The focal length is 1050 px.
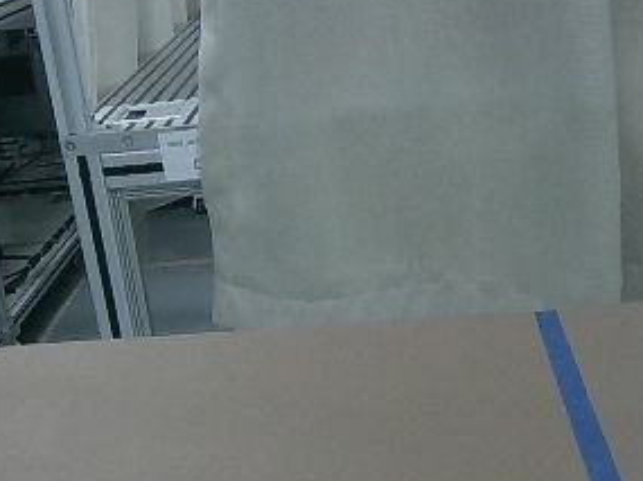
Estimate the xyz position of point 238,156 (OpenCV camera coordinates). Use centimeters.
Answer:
(-8.2, -8.2, 104.3)

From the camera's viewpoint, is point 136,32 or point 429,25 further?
point 136,32

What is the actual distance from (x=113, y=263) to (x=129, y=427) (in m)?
0.698

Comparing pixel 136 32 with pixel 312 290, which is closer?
pixel 312 290

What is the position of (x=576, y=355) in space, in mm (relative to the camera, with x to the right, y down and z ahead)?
(110, 50, 452)

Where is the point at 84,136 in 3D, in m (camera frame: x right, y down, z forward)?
(-0.241, -0.105, 1.076)

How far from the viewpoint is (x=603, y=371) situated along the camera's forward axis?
0.435 m

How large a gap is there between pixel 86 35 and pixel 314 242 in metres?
0.398

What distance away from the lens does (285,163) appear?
1.040m

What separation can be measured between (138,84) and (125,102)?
4.19 inches

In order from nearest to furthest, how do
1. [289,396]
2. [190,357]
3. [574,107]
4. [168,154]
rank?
[289,396] < [190,357] < [574,107] < [168,154]

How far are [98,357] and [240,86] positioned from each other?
0.556 meters

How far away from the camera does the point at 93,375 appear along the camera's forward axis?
48.7 cm

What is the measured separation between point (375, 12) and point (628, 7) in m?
0.231

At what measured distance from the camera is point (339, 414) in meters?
0.426

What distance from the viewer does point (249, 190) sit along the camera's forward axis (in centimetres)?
105.1

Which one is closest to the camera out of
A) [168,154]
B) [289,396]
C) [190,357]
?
[289,396]

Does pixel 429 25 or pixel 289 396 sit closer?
pixel 289 396

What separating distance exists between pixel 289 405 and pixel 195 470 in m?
0.058

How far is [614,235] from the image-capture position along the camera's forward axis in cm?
101.3

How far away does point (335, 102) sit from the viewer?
1029 mm

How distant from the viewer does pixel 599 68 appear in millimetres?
969

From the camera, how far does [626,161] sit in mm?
1030
